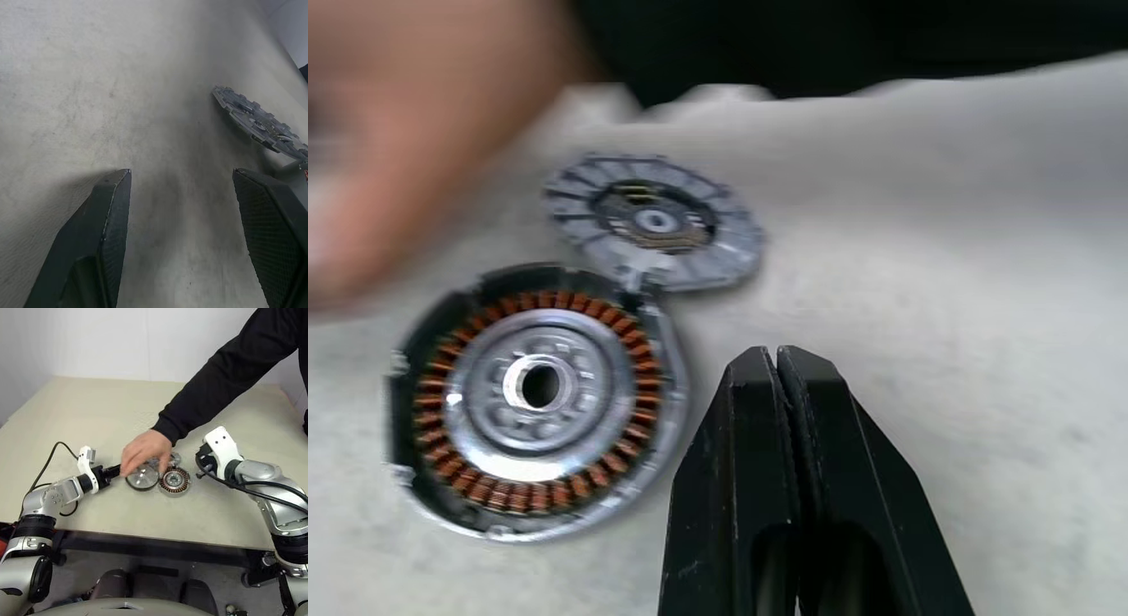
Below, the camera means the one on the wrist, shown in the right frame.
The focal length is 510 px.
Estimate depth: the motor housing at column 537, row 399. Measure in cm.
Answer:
16.2 centimeters
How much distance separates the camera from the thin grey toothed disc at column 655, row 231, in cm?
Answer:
20.7 centimeters
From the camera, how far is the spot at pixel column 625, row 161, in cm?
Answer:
22.9 centimeters
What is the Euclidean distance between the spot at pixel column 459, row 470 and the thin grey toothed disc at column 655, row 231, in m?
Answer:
0.112 meters
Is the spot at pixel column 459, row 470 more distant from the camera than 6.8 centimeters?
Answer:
Yes
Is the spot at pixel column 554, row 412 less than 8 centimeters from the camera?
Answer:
No
